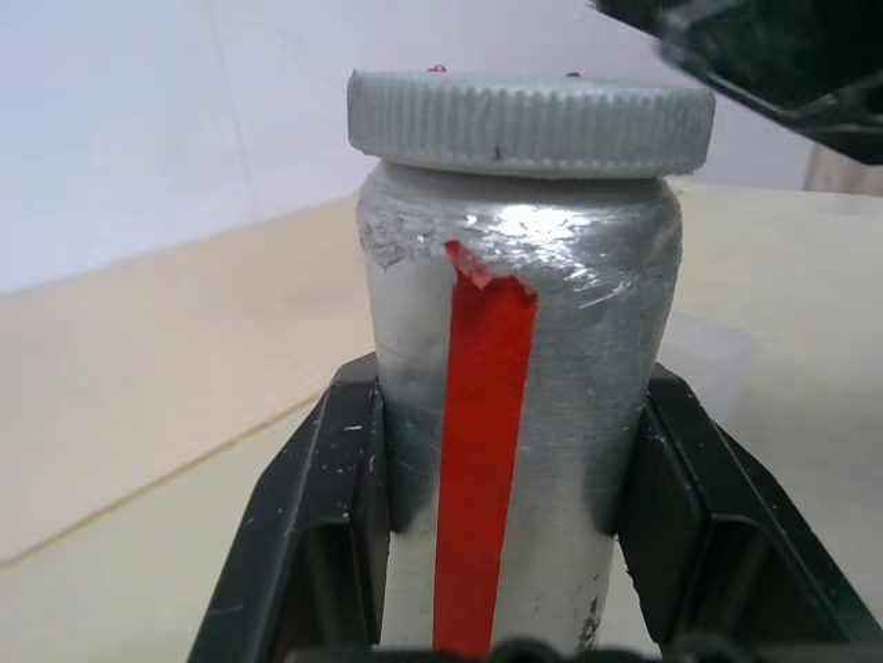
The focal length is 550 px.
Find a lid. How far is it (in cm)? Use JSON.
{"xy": [562, 127], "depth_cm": 5.6}
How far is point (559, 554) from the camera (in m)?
0.076
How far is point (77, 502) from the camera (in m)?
0.250
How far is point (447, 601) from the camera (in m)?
0.079
